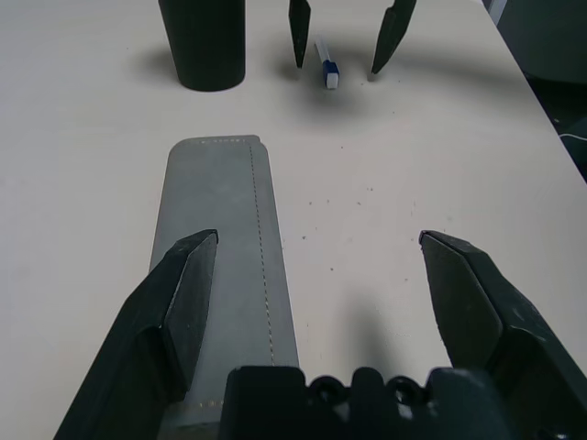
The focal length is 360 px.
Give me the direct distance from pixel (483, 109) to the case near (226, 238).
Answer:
Around 25.6 cm.
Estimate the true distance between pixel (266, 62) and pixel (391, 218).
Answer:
approx 22.7 cm
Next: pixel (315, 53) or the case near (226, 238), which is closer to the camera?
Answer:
The case near (226, 238) sits closer.
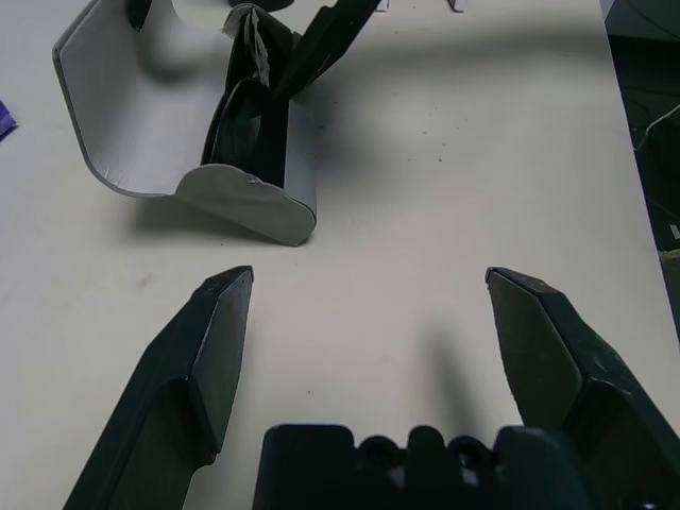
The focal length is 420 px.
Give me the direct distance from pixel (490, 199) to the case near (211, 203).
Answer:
Around 13.1 cm.
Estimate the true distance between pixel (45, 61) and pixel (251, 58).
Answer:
approx 19.8 cm
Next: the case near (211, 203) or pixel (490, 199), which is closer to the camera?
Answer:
The case near (211, 203) sits closer.
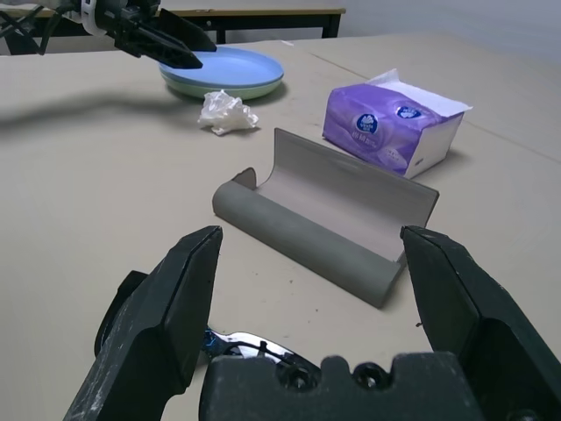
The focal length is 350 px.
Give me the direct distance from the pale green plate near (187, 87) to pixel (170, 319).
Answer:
Around 45.1 cm.
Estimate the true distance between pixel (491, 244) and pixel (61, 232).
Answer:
approx 34.7 cm
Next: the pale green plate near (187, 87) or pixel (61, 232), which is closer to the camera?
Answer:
Pixel (61, 232) sits closer.
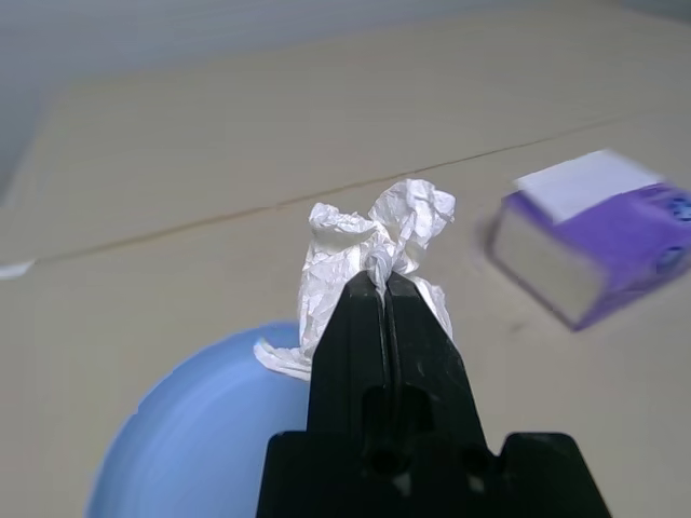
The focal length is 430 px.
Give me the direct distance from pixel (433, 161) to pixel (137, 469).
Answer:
Around 40.1 cm.
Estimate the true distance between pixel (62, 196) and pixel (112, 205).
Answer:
approx 7.7 cm
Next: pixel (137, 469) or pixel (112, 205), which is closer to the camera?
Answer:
Pixel (137, 469) sits closer.
